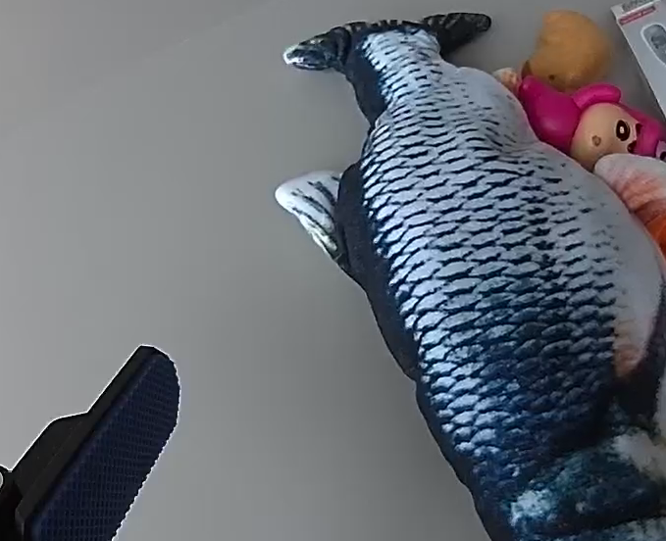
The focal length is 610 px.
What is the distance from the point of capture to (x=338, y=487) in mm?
174

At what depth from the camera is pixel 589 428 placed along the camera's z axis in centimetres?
13.5

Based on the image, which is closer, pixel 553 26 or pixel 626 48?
pixel 553 26

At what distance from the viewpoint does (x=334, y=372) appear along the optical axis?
0.195 meters

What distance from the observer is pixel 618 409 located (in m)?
0.136

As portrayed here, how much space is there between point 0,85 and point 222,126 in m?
0.114

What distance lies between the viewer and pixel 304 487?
0.573ft

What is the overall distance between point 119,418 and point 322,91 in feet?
0.668

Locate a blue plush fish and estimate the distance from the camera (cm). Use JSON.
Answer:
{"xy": [504, 290], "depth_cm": 15.1}

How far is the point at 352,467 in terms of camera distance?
0.177 meters

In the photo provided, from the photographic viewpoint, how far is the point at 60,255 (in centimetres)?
22.6

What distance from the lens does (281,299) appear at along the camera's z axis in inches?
8.26

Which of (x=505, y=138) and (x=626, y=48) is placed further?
(x=626, y=48)

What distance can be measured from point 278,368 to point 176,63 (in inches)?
6.75

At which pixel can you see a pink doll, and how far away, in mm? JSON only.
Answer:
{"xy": [606, 129], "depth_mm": 194}

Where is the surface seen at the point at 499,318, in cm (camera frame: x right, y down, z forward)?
(4.2, 1.2, 14.9)

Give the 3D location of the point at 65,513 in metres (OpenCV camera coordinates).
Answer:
(-0.039, 0.035, 0.076)

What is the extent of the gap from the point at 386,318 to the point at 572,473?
68 millimetres

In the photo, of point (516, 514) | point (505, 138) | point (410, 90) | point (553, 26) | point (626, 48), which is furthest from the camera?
point (626, 48)
